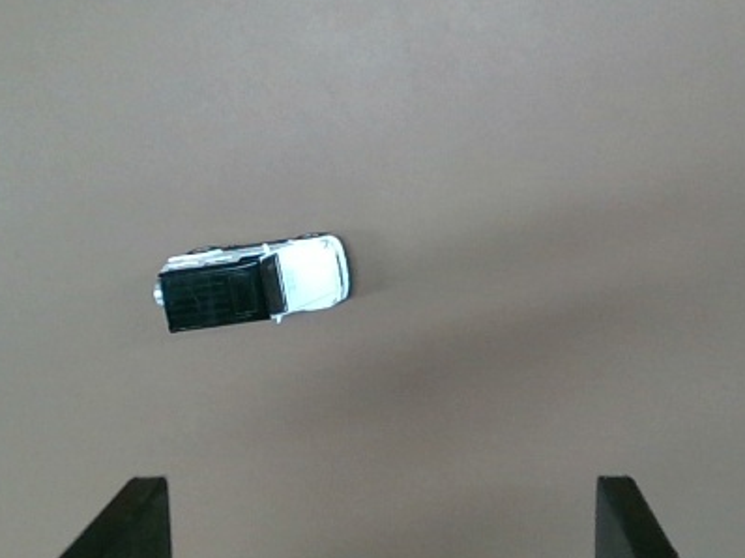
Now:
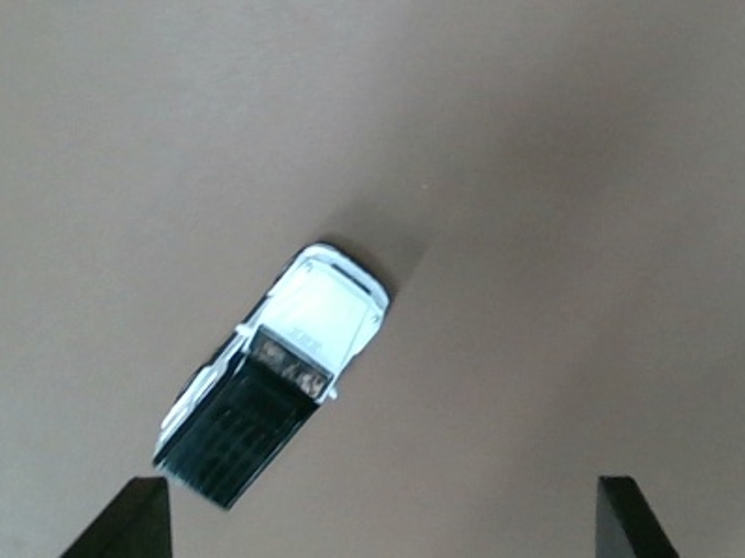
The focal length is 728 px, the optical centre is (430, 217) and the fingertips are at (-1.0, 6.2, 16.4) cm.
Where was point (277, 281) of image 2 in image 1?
[302, 239]
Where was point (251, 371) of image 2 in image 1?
[253, 271]
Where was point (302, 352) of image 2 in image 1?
[283, 285]
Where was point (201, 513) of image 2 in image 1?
[156, 324]
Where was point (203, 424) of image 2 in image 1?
[202, 277]
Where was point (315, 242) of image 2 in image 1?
[335, 235]
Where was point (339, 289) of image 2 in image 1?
[329, 268]
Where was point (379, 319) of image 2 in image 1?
[334, 302]
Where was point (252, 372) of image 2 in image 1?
[253, 272]
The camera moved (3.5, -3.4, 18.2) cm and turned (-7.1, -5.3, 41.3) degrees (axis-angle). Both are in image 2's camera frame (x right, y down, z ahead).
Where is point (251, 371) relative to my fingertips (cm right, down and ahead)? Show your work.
Match in image 1: (253, 271)
Lens distortion: small
With the camera's turn undone = (253, 271) rotated by (7.1, 5.3, -41.3) degrees = (365, 266)
Parallax in x = 365 - 251 = 114 px
Pixels from centre = 365 - 430 = -65 px
Depth = (focal length · move right - pixels from centre · move ahead) / parallax = (728 · 3.5 - (-65) · 18.2) / 114 = (2548 - (-1183)) / 114 = 3731 / 114 = 32.7 cm
Right of the camera = (x - centre x) · depth / focal length = (251 - 430) · 32.7 / 728 = -8.0 cm
Down from the camera = (y - centre y) · depth / focal length = (371 - 217) · 32.7 / 728 = 6.9 cm
Offset = (right, down, depth) - fingertips = (-8.0, 6.9, 32.7) - (-1.0, 6.2, 16.4) = (-7.0, 0.7, 16.3) cm
Would the fingertips close on that exact spot? no
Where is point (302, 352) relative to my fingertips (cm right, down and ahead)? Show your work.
Match in image 1: (283, 285)
Lens distortion: small
With the camera's turn undone = (283, 285) rotated by (7.1, 5.3, -41.3) degrees = (396, 257)
Parallax in y = 257 - 352 = -95 px
Pixels from centre = 257 - 217 = 40 px
Depth = (focal length · move down - pixels from centre · move ahead) / parallax = (728 · (-3.4) - 40 · 18.2) / (-95) = (-2475.2 - 728) / (-95) = -3203.2 / (-95) = 33.7 cm
Right of the camera = (x - centre x) · depth / focal length = (302 - 430) · 33.7 / 728 = -5.9 cm
Down from the camera = (y - centre y) · depth / focal length = (352 - 217) · 33.7 / 728 = 6.2 cm
Offset = (right, down, depth) - fingertips = (-5.9, 6.2, 33.7) - (-1.0, 6.2, 16.4) = (-4.9, 0.0, 17.3) cm
Would the fingertips close on that exact spot? no
